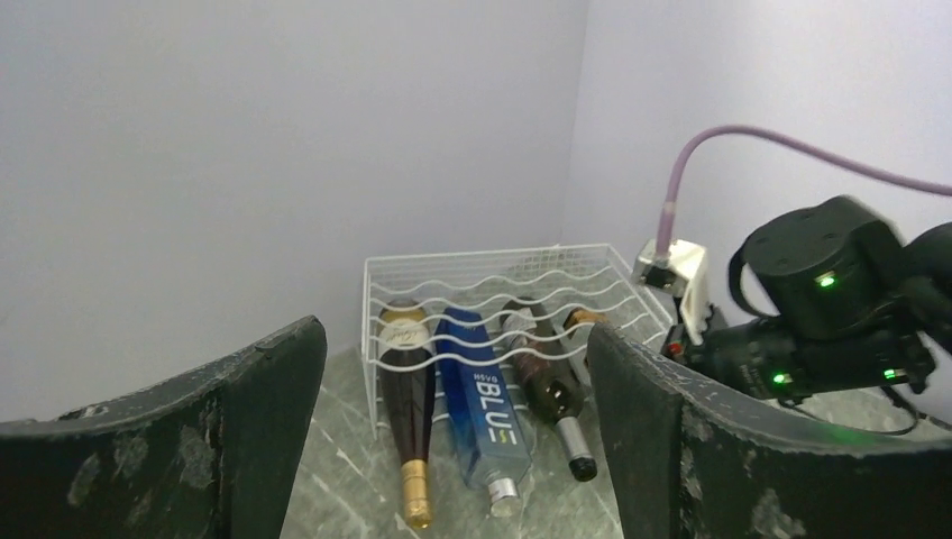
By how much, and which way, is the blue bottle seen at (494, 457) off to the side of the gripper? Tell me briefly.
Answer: 2.5 centimeters right or so.
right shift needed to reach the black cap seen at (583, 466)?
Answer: yes
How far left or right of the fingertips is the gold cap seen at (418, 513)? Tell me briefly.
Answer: Roughly 5.0 centimeters left.
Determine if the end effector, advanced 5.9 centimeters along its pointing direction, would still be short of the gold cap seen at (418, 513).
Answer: no
